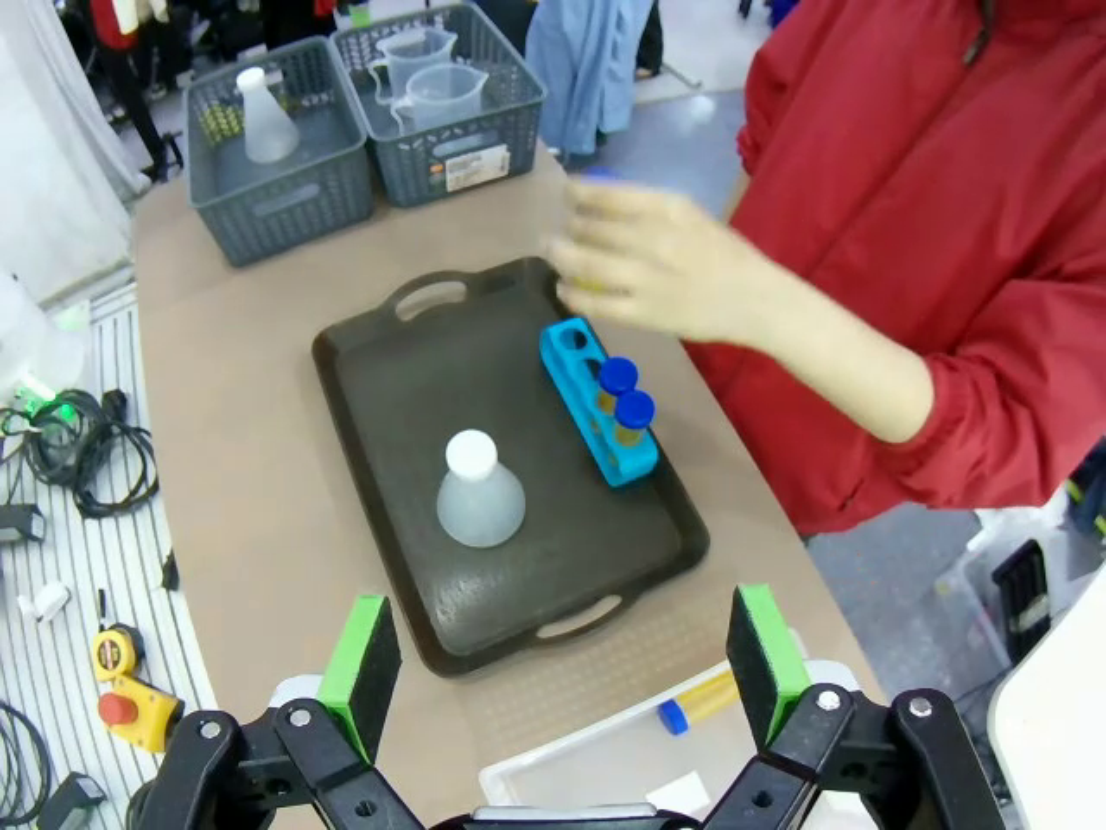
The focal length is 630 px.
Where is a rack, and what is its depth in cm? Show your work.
Pixel: (571, 355)
Endpoints: (557, 324), (639, 478)
Size in the image = √((639 − 557)² + (478 − 324)²) = 174 px
Real size ≈ 17.4 cm
Depth = focal length × real size ÷ size in the image = 630 × 17.4 ÷ 174 = 63.0 cm
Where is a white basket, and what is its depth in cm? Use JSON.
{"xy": [571, 761], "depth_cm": 50.6}
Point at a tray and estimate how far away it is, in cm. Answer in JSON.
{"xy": [389, 450], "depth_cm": 61.9}
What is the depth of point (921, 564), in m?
1.523
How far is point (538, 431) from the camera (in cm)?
63.7
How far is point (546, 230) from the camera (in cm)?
75.8
